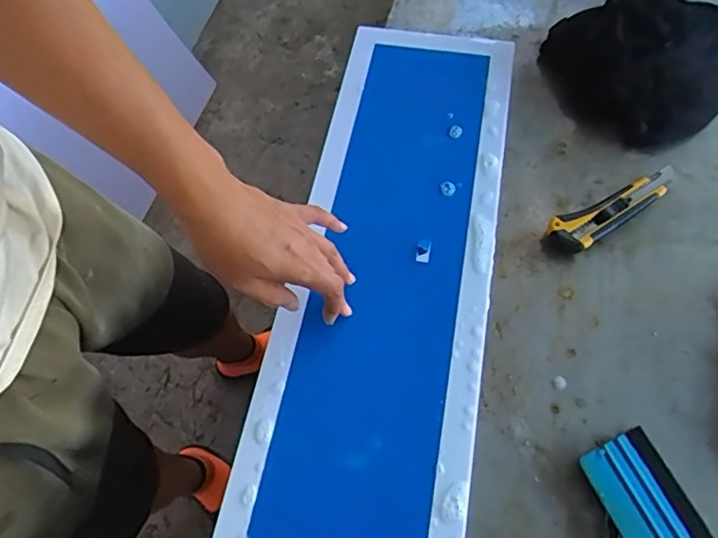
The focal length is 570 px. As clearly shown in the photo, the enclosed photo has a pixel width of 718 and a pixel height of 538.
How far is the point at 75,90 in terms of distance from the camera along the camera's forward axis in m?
0.366

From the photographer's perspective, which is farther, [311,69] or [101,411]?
[311,69]

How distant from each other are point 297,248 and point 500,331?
0.217 metres

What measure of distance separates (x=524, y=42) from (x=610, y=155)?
0.194 metres

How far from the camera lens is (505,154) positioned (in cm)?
62.8

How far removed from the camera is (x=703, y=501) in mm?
468

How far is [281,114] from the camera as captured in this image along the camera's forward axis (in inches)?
64.38

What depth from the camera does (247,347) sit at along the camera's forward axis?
1.177m

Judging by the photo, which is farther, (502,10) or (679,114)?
(502,10)

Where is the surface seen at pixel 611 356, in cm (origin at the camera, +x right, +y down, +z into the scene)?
(23.4, 8.2, 52.5)

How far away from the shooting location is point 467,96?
2.143 feet

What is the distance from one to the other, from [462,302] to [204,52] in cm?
151.7

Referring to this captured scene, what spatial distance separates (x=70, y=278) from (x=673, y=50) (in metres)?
0.684

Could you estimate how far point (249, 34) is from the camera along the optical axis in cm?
176.2

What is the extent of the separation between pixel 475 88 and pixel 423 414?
1.247ft

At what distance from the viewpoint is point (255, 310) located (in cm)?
134.7

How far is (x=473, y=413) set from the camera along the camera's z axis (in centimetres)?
50.6

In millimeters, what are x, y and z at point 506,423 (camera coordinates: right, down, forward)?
(131, 137, 506)

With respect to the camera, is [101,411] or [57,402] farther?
[101,411]

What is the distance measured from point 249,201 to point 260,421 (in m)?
0.199

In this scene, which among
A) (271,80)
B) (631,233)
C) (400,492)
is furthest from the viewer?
(271,80)

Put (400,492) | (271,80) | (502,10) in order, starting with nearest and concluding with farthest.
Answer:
(400,492)
(502,10)
(271,80)

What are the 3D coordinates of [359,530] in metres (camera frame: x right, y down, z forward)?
(0.001, 0.289, 0.635)
